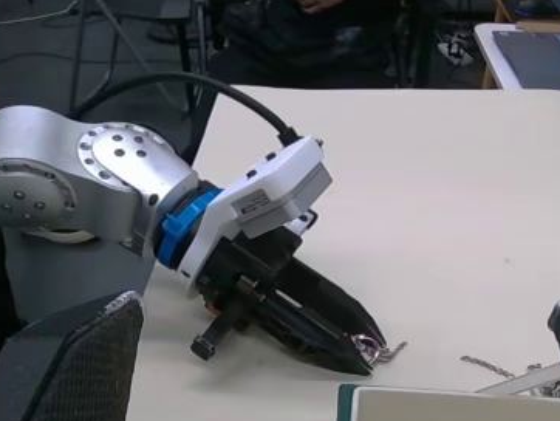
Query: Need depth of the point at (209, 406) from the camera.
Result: ~0.314 meters.
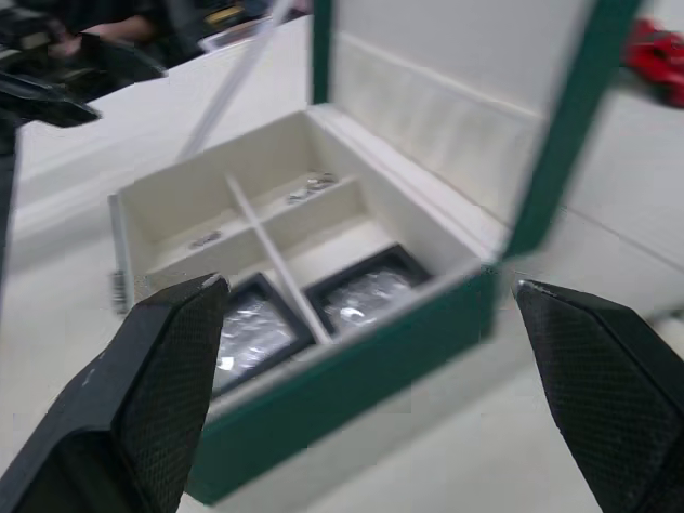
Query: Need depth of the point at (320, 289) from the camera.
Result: ~0.244 meters.
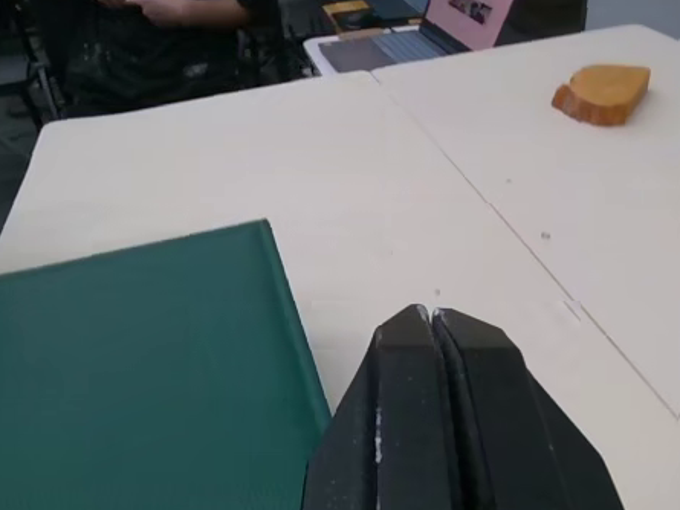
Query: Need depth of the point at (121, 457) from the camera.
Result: ~0.207 meters.
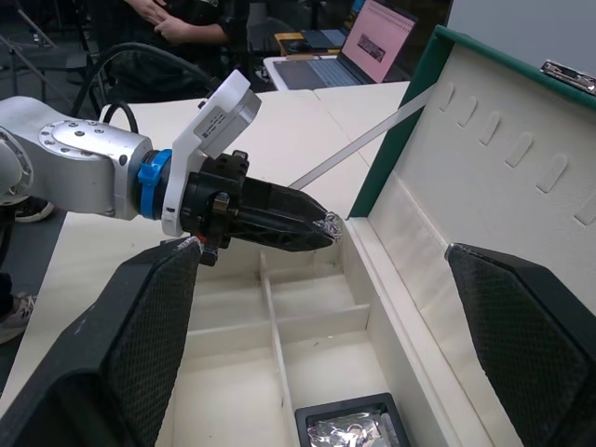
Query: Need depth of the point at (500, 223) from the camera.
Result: ~0.204 meters.
